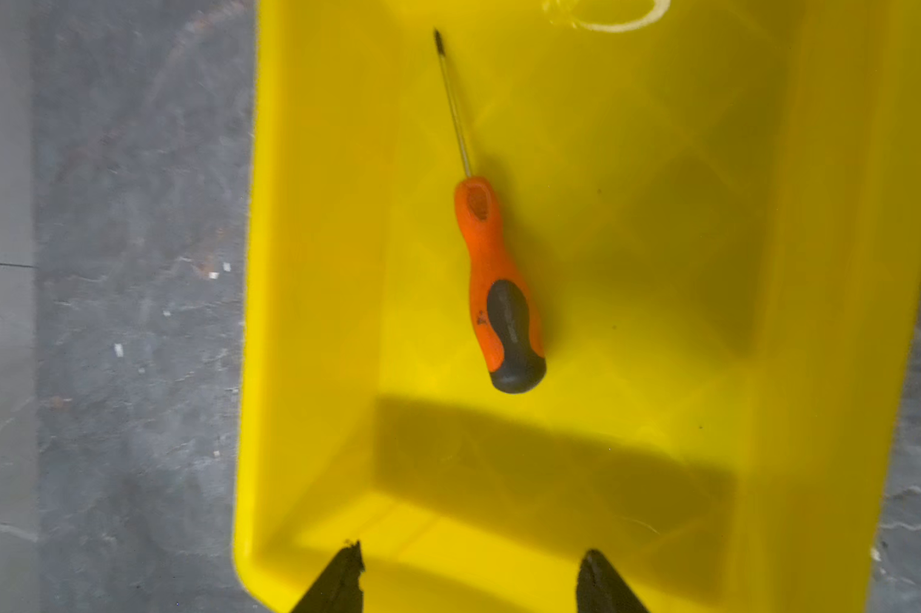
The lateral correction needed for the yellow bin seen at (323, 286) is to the left.
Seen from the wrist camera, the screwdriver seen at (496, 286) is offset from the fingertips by 0.4 inches to the right.
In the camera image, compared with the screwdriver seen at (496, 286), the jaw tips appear lower.
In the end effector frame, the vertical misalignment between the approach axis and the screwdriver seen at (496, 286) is 1.2 inches up.
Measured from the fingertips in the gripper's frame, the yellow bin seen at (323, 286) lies 2.4 inches to the left, 1.1 inches up and 3.8 inches forward.
